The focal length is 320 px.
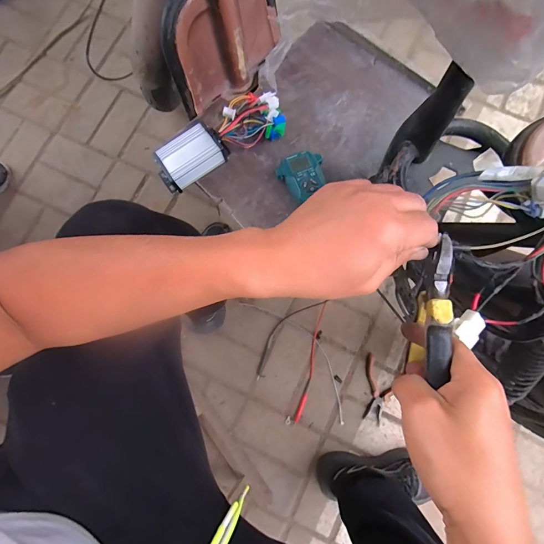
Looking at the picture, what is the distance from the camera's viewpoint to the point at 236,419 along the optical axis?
74.5 cm

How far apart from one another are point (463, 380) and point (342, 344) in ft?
1.87

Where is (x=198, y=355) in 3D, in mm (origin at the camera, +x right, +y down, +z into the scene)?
(-178, 201, 770)

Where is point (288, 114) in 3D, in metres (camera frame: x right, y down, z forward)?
(0.030, -0.285, 0.579)

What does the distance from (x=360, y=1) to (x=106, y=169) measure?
831 millimetres

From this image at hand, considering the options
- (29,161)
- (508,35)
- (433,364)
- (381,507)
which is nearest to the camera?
(508,35)

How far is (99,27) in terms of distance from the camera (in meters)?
0.91

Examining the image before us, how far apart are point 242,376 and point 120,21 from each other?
105.7cm

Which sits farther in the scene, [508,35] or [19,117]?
[19,117]

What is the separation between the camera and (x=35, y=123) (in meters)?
0.90

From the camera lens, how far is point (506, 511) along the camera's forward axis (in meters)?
0.17

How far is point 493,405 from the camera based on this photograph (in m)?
0.20

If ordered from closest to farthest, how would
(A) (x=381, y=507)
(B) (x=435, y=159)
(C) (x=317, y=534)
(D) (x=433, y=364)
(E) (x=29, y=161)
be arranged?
(D) (x=433, y=364) → (B) (x=435, y=159) → (A) (x=381, y=507) → (C) (x=317, y=534) → (E) (x=29, y=161)

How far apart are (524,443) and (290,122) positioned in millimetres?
860

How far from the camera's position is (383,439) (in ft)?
2.39

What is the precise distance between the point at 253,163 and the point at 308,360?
0.47 m

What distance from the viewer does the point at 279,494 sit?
0.71 m

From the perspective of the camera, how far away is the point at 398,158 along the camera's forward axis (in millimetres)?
392

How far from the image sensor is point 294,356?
30.33 inches

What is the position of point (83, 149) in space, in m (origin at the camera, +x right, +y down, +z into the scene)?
(-0.511, -0.331, 0.865)

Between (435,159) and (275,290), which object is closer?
(275,290)

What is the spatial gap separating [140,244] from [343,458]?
0.68 metres

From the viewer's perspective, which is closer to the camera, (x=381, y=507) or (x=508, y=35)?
(x=508, y=35)
